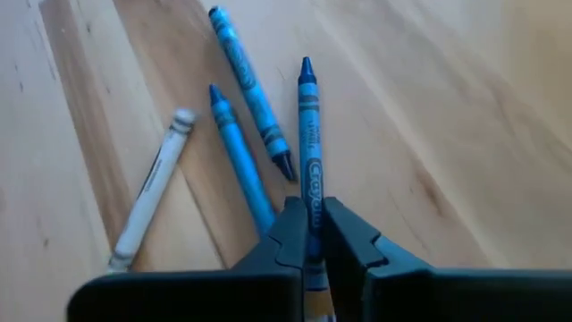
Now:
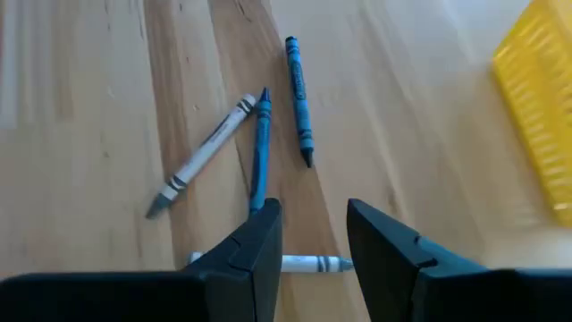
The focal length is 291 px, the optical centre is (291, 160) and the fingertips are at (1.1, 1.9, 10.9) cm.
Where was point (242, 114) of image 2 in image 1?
[177, 138]
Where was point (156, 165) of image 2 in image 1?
[101, 243]
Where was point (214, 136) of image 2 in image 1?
[148, 181]
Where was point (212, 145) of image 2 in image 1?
[148, 194]
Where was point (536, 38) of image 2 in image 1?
out of view
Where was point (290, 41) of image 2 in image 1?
[215, 14]
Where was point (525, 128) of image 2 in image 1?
out of view
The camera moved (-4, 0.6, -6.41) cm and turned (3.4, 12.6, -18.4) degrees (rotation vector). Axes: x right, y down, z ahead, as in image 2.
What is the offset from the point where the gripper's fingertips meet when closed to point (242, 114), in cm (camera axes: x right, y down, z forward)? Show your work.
Same point in image 1: (177, 138)
Lens distortion: small
With the camera's turn undone = (177, 138) rotated by (-3.4, -12.6, 18.4) degrees = (109, 104)
Disparity in x = 109 - 242 = -133 px
Pixels from centre = 109 - 291 = -182 px
Depth = (focal length × move right - pixels from centre × move ahead) / disparity = (291 × (-4) - (-182) × (-6.41)) / (-133) = (-1164 - 1166.62) / (-133) = -2330.62 / (-133) = 17.5 cm
Right of the camera = (x - centre x) × depth / focal length = (242 - 291) × 17.5 / 291 = -2.9 cm
Down from the camera = (y - centre y) × depth / focal length = (114 - 160) × 17.5 / 291 = -2.8 cm
Offset = (right, down, depth) - fingertips = (-2.9, -2.8, 17.5) - (1.1, 1.9, 10.9) = (-4.0, -4.7, 6.6) cm
Between the fingers? no
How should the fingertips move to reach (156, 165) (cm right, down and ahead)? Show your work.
Same point in image 1: (101, 243)
Lens distortion: small
With the camera's turn undone = (101, 243) rotated by (-3.4, -12.6, 18.4) degrees = (-36, 190)
Disparity in x = -36 - 156 = -192 px
Pixels from centre = -36 - 291 = -327 px
Depth = (focal length × move right - pixels from centre × move ahead) / disparity = (291 × (-4) - (-327) × (-6.41)) / (-192) = (-1164 - 2096.07) / (-192) = -3260.07 / (-192) = 17.0 cm
Right of the camera = (x - centre x) × depth / focal length = (156 - 291) × 17.0 / 291 = -7.9 cm
Down from the camera = (y - centre y) × depth / focal length = (165 - 160) × 17.0 / 291 = 0.3 cm
Offset = (right, down, depth) - fingertips = (-7.9, 0.3, 17.0) - (1.1, 1.9, 10.9) = (-9.0, -1.6, 6.1) cm
Between the fingers? no
